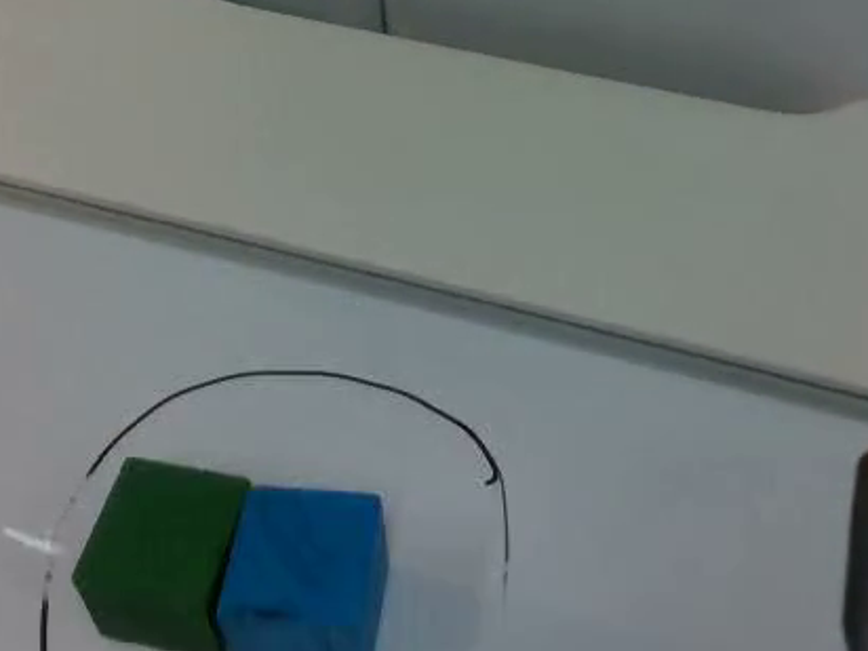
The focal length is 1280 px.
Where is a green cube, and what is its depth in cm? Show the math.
Location: (150, 565)
Endpoints: (87, 542), (224, 566)
Size in the image = √((224 − 87)² + (566 − 542)²) = 139 px
Real size ≈ 5.0 cm
Depth = focal length × real size / size in the image = 1280 × 5.0 / 139 = 46.0 cm
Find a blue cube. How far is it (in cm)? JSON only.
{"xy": [304, 580], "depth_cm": 43.5}
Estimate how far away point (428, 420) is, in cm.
53.9
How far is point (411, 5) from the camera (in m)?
0.76
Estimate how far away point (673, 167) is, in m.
0.65
